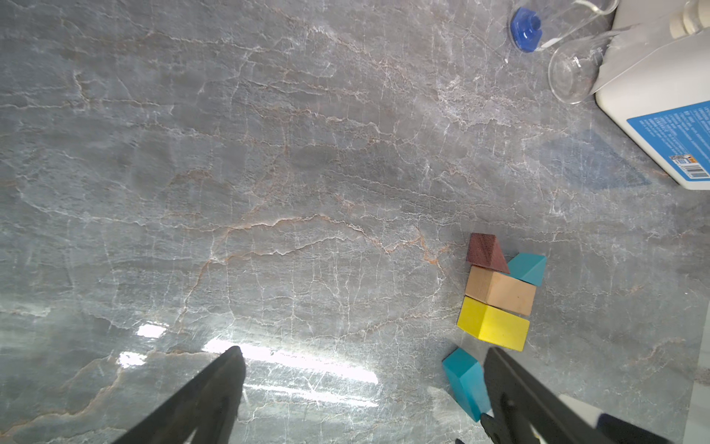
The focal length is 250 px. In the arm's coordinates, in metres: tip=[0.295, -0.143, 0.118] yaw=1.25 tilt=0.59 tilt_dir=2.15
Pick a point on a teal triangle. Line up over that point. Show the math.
Teal triangle: at (526, 265)
Spot straight below the gripper: (308, 286)
Offset right in the picture ≈ 0.213 m
Offset up in the picture ≈ 0.005 m
Picture right, in the arm's axes = (cos(yaw), sin(yaw)) = (cos(1.25), sin(1.25)) = (0.315, 0.949)
Picture up, in the arm's axes = (-sin(yaw), cos(yaw)) = (-0.949, 0.315)
Move = offset right × picture right + offset up × picture up = 0.213 × (0.315, 0.949) + 0.005 × (-0.949, 0.315) = (0.062, 0.204) m
Target = tip + move = (0.295, -0.143) + (0.062, 0.204) = (0.357, 0.061) m
Length of the move = √(0.062² + 0.204²) = 0.213 m
Already lined up (within 0.02 m)? 0.213 ≥ 0.02, so no
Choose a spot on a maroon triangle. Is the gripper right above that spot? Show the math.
Maroon triangle: at (484, 255)
Spot straight below the gripper: (308, 286)
Offset right in the picture ≈ 0.157 m
Offset up in the picture ≈ 0.018 m
Picture right, in the arm's axes = (cos(yaw), sin(yaw)) = (cos(1.25), sin(1.25)) = (0.315, 0.949)
Picture up, in the arm's axes = (-sin(yaw), cos(yaw)) = (-0.949, 0.315)
Move = offset right × picture right + offset up × picture up = 0.157 × (0.315, 0.949) + 0.018 × (-0.949, 0.315) = (0.032, 0.155) m
Target = tip + move = (0.295, -0.143) + (0.032, 0.155) = (0.327, 0.012) m
Length of the move = √(0.032² + 0.155²) = 0.158 m
Lined up (within 0.02 m)? 0.158 ≥ 0.02, so no
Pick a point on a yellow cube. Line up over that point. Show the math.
Yellow cube: at (486, 322)
Spot straight below the gripper: (308, 286)
Offset right in the picture ≈ 0.153 m
Offset up in the picture ≈ -0.038 m
Picture right, in the arm's axes = (cos(yaw), sin(yaw)) = (cos(1.25), sin(1.25)) = (0.315, 0.949)
Picture up, in the arm's axes = (-sin(yaw), cos(yaw)) = (-0.949, 0.315)
Move = offset right × picture right + offset up × picture up = 0.153 × (0.315, 0.949) + (-0.038) × (-0.949, 0.315) = (0.084, 0.133) m
Target = tip + move = (0.295, -0.143) + (0.084, 0.133) = (0.379, -0.010) m
Length of the move = √(0.084² + 0.133²) = 0.157 m
Already lined up (within 0.02 m)? 0.157 ≥ 0.02, so no
